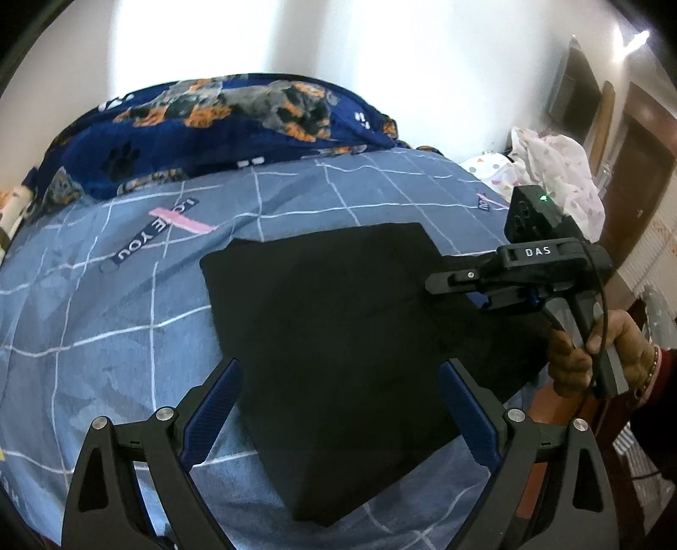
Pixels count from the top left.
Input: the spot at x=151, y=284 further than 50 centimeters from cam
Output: no
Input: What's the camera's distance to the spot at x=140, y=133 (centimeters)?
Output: 27.9 centimeters
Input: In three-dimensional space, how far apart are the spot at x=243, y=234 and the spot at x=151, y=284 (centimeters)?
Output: 12.0 centimeters
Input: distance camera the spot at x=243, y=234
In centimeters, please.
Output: 28.4 centimeters
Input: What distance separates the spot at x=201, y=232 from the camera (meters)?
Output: 0.278 meters
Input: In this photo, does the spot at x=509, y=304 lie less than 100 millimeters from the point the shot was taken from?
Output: no
